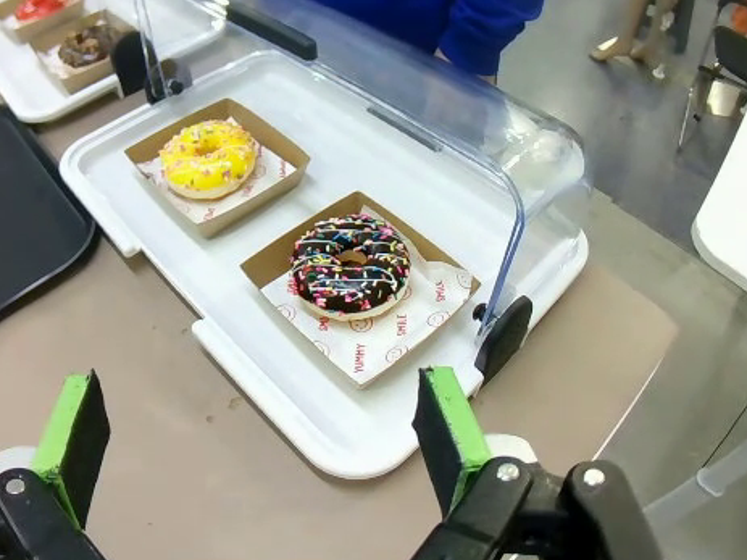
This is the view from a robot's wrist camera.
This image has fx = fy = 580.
Does the yellow donut @ (208, 158) measure less than 20 centimetres from side to side?
=> Yes
closer one? the yellow donut @ (208, 158) / the sprinkled chocolate donut @ (349, 263)
=> The sprinkled chocolate donut
Tell me the width of the sprinkled chocolate donut @ (349, 263) in the real world. I need it in cm. Round it.
=> 9 centimetres
